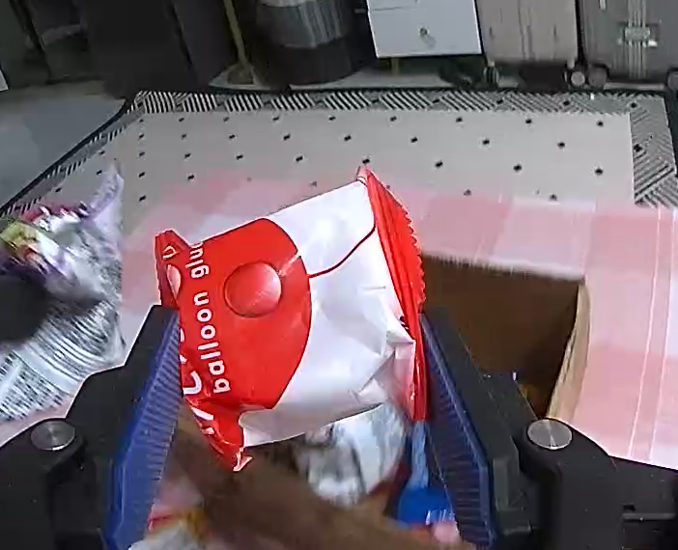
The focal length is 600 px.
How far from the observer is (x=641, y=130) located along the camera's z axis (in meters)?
1.596

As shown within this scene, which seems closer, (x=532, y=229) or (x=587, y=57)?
(x=532, y=229)

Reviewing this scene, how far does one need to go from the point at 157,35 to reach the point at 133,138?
493 mm

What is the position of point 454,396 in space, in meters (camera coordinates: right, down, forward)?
(0.019, 0.021, 0.097)

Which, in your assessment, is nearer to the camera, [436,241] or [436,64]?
[436,241]

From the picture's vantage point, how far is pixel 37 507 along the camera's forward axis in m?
0.064

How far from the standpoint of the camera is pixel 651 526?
0.073m

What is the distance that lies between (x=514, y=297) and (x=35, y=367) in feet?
0.914

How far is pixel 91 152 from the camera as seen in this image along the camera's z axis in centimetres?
220.6

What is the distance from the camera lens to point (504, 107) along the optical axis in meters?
1.850

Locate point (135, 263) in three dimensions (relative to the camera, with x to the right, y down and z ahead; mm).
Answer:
(-231, -8, 649)

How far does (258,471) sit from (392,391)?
0.616ft

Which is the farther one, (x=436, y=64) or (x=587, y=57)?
(x=436, y=64)

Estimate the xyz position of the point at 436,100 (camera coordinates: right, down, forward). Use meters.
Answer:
(0.343, -0.594, 1.970)

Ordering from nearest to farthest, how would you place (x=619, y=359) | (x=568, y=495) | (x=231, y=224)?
(x=568, y=495), (x=619, y=359), (x=231, y=224)

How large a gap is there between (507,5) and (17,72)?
9.065ft

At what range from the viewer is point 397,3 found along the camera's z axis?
6.331 feet

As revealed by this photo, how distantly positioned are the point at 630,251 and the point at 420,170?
1222mm

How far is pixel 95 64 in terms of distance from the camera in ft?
8.541

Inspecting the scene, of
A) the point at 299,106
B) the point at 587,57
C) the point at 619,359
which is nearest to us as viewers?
the point at 619,359

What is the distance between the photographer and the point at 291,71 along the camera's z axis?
224.7 centimetres

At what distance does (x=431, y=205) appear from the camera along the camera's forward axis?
623 millimetres

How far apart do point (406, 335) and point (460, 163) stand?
1.622 m
